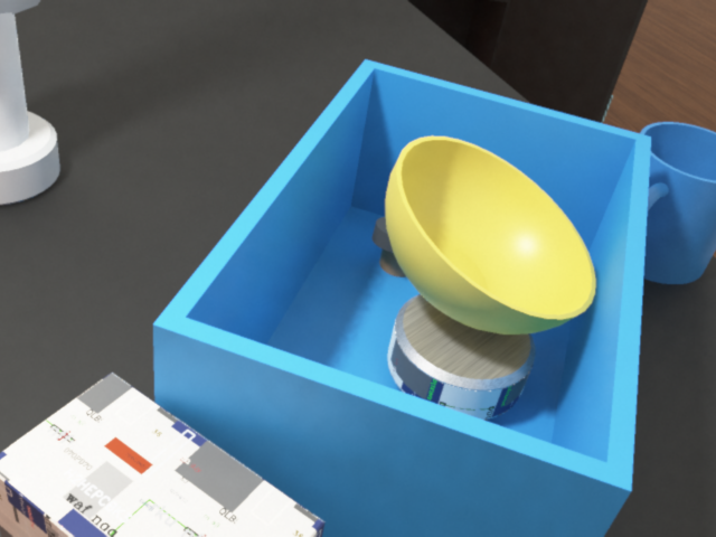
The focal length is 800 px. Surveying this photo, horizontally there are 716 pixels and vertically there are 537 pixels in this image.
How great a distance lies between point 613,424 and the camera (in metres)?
0.327

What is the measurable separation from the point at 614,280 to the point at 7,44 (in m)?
0.410

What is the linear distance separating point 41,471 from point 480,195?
31.8cm

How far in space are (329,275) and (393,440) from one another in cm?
24.1

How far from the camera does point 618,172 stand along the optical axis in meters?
0.543

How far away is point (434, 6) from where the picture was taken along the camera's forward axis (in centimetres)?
216.0

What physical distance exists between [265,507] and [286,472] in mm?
37

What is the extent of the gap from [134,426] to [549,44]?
165.6 cm

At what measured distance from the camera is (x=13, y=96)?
545 mm

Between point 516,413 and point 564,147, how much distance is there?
185 mm

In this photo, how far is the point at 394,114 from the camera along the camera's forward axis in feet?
1.865

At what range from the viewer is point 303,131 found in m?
0.710

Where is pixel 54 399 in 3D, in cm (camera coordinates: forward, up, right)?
(44.3, -7.4, -17.0)

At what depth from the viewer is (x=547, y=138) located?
21.41 inches

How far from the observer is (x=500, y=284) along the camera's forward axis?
50.9 centimetres

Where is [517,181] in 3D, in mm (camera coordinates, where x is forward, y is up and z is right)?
(518, 56, 103)

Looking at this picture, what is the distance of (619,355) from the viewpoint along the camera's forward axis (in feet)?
1.182

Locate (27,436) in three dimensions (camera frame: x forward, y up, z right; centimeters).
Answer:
(33.5, -7.1, -14.0)
